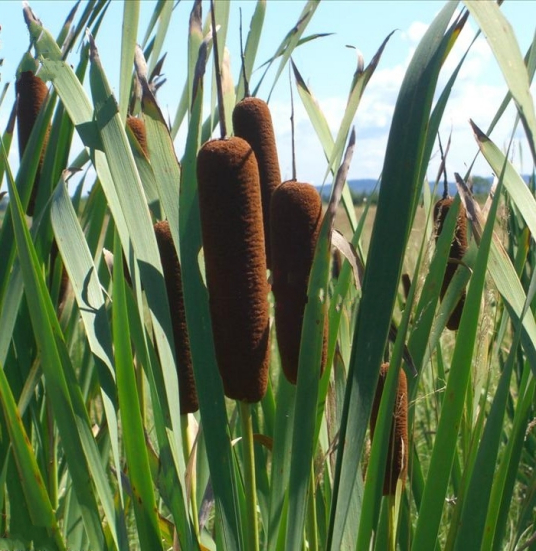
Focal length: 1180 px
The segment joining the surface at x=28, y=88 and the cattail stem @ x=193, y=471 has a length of thirty-one centimetres.
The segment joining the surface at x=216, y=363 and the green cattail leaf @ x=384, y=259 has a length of eleven centimetres.
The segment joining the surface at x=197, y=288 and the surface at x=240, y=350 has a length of four centimetres.
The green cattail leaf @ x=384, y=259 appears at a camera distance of fifty-five centimetres.
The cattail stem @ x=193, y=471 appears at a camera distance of seventy-two centimetres.
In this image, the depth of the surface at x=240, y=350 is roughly fifty-nine centimetres.
